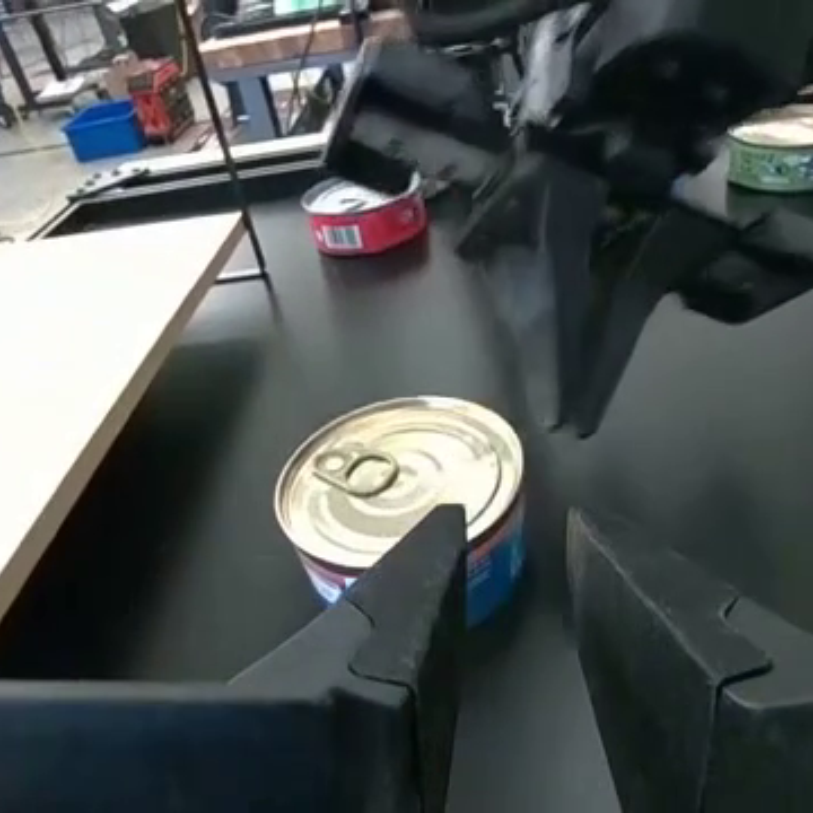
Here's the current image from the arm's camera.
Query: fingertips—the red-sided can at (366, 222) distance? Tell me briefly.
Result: Measured at the fingertips, my distance to the red-sided can at (366, 222) is 16.8 in.
